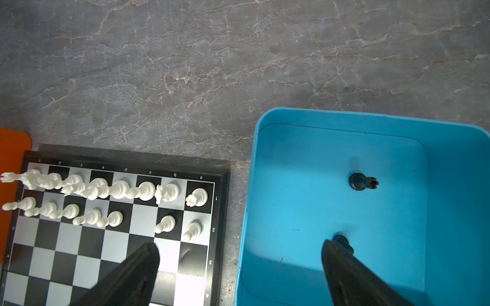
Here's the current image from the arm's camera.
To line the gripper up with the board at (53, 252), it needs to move 22 cm to the left.
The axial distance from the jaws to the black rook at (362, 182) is 8 cm.
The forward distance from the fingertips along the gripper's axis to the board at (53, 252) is 7 cm.
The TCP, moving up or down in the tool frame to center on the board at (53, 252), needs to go 11 cm down.
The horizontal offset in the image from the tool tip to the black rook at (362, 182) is 12 cm to the right.
